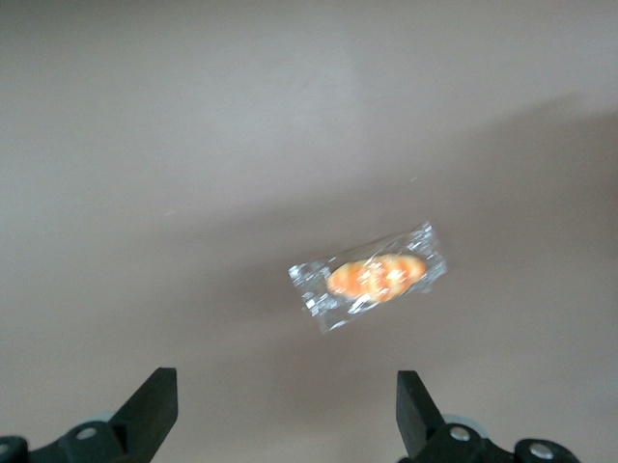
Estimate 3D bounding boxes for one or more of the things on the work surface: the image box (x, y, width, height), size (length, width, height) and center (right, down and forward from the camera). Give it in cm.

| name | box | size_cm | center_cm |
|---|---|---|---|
| plastic wrapped bread | [289, 223, 158, 110] | [20.9, 10.4, 2.6] | [8.9, 6.6, 52.4] |

